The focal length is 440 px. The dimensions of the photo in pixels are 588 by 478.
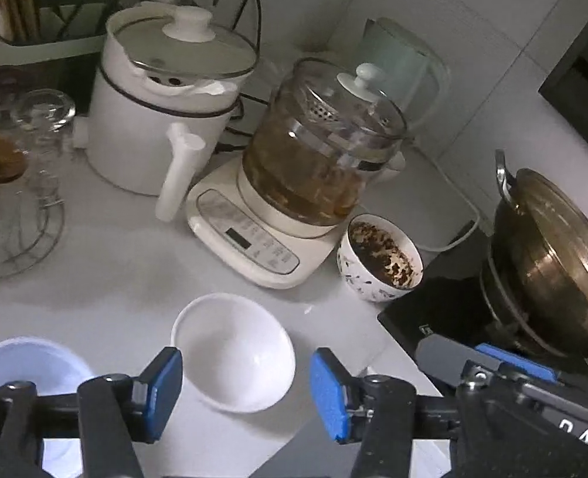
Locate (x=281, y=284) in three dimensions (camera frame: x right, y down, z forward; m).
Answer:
(-0.014, 0.049, 0.483)

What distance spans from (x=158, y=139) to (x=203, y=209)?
95 millimetres

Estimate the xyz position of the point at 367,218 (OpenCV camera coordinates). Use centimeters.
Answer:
(9.9, -2.8, 59.0)

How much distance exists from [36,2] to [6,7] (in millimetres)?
65

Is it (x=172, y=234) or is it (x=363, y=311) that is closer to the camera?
(x=172, y=234)

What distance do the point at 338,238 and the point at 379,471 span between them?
516 millimetres

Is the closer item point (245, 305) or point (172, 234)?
point (245, 305)

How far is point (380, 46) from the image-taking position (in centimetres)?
73.0

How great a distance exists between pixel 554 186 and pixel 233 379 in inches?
26.39

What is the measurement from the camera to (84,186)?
475mm

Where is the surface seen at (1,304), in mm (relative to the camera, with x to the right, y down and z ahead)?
(-269, 59, 339)

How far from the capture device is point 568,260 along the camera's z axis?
2.272ft

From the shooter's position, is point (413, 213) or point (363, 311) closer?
point (363, 311)

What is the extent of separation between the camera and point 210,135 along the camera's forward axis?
1.577 feet

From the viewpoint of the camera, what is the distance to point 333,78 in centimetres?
46.1

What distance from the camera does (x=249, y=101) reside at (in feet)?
2.492

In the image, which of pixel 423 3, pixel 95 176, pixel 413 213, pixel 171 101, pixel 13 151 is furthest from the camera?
pixel 423 3

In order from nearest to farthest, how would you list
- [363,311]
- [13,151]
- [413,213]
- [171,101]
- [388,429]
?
[388,429], [13,151], [171,101], [363,311], [413,213]

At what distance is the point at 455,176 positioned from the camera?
3.119ft

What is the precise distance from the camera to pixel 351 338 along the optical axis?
524 millimetres

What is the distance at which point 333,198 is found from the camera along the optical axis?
0.501 m

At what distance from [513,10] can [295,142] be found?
0.660m

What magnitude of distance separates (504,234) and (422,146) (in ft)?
1.394
